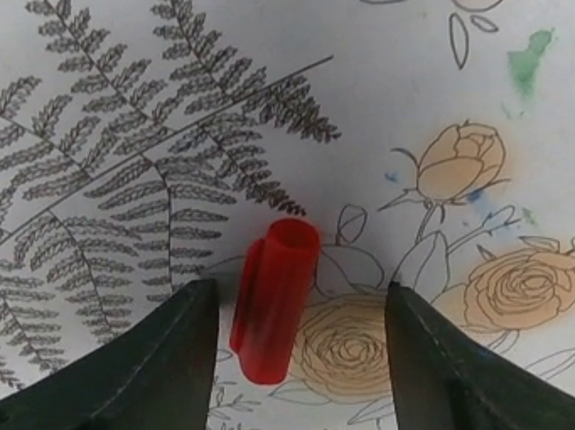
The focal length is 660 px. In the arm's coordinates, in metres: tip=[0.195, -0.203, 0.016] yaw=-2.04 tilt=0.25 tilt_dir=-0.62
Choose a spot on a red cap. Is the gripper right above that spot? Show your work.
Red cap: at (280, 262)
Spot straight below the gripper: (301, 298)
Offset right in the picture: about -0.004 m
Offset up in the picture: about 0.017 m
Picture right, in the arm's axes = (cos(yaw), sin(yaw)) = (cos(-2.04), sin(-2.04)) = (-0.452, -0.892)
Picture up, in the arm's axes = (-sin(yaw), cos(yaw)) = (0.892, -0.452)
Move = offset right * picture right + offset up * picture up = -0.004 * (-0.452, -0.892) + 0.017 * (0.892, -0.452) = (0.017, -0.004) m
Target = tip + move = (0.195, -0.203) + (0.017, -0.004) = (0.212, -0.207) m
Length of the move = sqrt(0.017^2 + (-0.004)^2) = 0.017 m
Lined up (within 0.02 m)? 0.017 < 0.02, so yes
